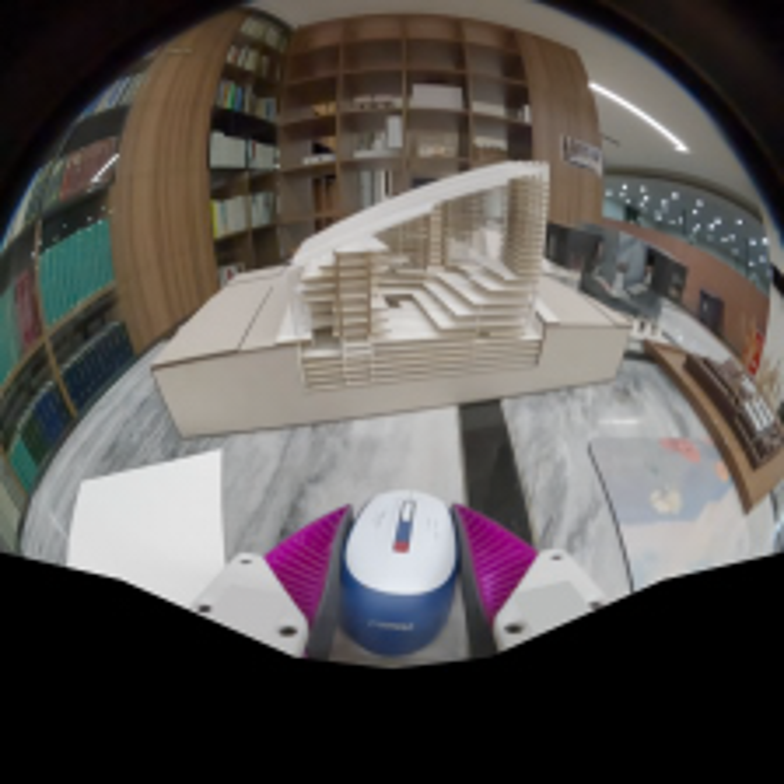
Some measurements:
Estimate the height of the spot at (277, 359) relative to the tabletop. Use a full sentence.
The spot at (277, 359) is 73 mm above the tabletop.
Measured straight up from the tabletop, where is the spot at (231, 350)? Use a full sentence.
Relative to the tabletop, the height of the spot at (231, 350) is 87 mm.
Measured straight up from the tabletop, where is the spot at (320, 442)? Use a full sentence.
The spot at (320, 442) is 0 mm above the tabletop.
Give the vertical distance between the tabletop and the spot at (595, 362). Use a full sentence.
Measured up from the tabletop, the spot at (595, 362) is at 35 mm.
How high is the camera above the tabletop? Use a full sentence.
The lens's height over the tabletop is 188 mm.
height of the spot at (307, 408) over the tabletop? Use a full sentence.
Measured up from the tabletop, the spot at (307, 408) is at 20 mm.
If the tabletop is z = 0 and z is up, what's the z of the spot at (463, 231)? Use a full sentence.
Relative to the tabletop, the height of the spot at (463, 231) is 163 mm.
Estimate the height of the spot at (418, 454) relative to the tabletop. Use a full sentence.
The spot at (418, 454) is 0 mm above the tabletop.
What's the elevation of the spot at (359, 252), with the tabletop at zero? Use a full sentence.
Measured up from the tabletop, the spot at (359, 252) is at 154 mm.
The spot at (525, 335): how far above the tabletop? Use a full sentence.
Measured up from the tabletop, the spot at (525, 335) is at 74 mm.
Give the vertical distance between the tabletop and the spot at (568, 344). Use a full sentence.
Measured up from the tabletop, the spot at (568, 344) is at 62 mm.
